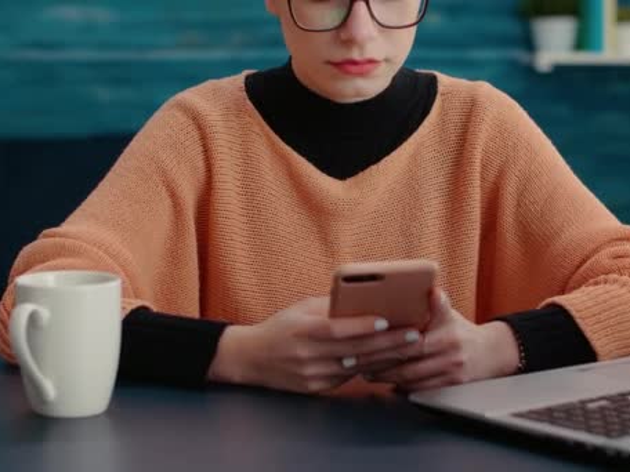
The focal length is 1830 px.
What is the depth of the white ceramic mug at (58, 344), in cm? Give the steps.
Opposite edges: (65, 270), (65, 418)
Actual span ≈ 11.0 cm
Span in the image = 418 − 270 = 148 px
Distance = focal length × actual span / span in the image = 1830 × 11.0 / 148 = 136.0 cm
